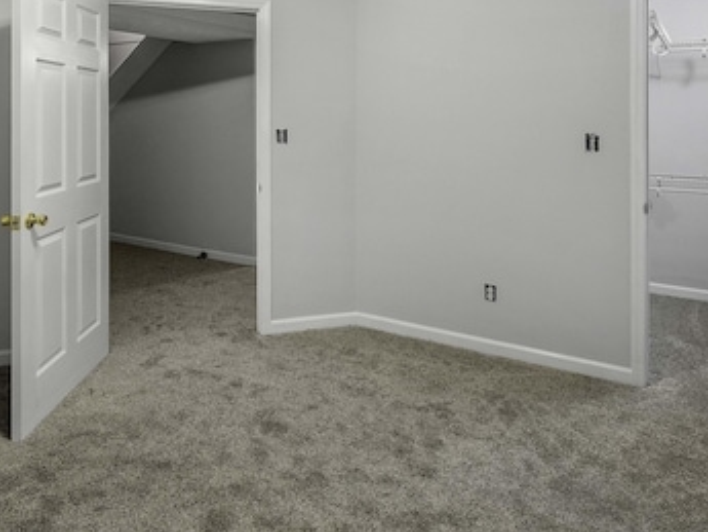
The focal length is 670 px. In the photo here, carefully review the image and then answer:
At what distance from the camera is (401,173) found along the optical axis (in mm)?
4037

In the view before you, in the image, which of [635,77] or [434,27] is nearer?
[635,77]

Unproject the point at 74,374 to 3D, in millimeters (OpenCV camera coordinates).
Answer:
(-1312, 505, 3331)

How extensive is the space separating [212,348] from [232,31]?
3222 millimetres

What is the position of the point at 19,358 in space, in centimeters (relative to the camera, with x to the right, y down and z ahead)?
(-132, 36, 280)

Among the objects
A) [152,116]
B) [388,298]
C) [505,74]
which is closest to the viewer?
[505,74]

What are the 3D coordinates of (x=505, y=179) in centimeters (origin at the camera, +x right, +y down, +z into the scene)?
(84, -48, 364)

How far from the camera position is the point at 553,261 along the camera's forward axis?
354cm

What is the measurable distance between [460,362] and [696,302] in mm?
2288

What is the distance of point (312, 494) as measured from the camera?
2365 mm

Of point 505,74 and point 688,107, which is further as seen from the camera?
point 688,107

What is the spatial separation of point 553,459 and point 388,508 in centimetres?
71

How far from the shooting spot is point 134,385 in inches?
133

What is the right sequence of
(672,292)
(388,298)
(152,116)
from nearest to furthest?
(388,298), (672,292), (152,116)

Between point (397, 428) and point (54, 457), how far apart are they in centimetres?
132

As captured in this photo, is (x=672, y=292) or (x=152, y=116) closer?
(x=672, y=292)

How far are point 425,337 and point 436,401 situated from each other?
938mm

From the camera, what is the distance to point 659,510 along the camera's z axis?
7.21 feet

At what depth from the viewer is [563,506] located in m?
2.24

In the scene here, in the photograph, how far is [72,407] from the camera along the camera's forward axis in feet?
10.2

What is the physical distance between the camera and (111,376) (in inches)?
138

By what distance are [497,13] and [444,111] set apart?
0.61 meters

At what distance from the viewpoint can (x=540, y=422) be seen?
2894mm
